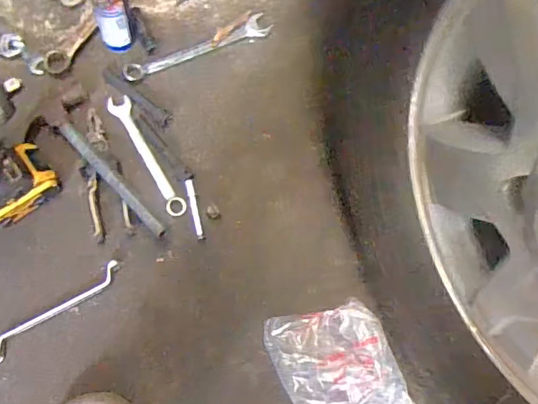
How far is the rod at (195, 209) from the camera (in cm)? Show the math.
Opposite edges: (188, 178), (200, 240)
Physical size across the line of sight ≈ 9.0 cm
Size in pixels = sqrt((200 - 188)^2 + (240 - 178)^2) = 63 px
Focal length ≈ 500 px
Distance = focal length * physical size / size in pixels = 500 * 9.0 / 63 = 71.4 cm
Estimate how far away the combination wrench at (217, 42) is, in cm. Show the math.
Opposite edges: (123, 76), (271, 25)
Physical size across the line of sight ≈ 24.6 cm
Size in pixels = sqrt((271 - 123)^2 + (76 - 25)^2) = 157 px
Distance = focal length * physical size / size in pixels = 500 * 24.6 / 157 = 78.3 cm
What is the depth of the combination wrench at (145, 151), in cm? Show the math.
Opposite edges: (110, 97), (180, 216)
Physical size across the line of sight ≈ 20.6 cm
Size in pixels = sqrt((180 - 110)^2 + (216 - 97)^2) = 138 px
Distance = focal length * physical size / size in pixels = 500 * 20.6 / 138 = 74.6 cm
